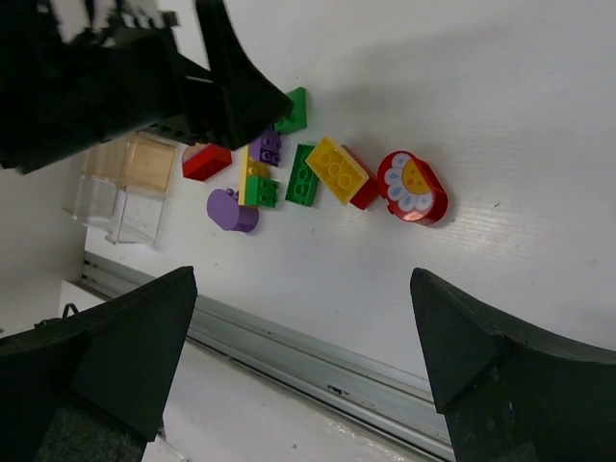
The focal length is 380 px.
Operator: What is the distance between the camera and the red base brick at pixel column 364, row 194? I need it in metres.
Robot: About 0.338 metres.
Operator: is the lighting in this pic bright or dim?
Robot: pretty dim
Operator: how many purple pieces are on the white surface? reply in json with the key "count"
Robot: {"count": 2}
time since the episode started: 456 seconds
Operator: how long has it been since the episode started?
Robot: it's been 456 seconds since the episode started.
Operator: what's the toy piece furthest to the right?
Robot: a red block with a flower on it
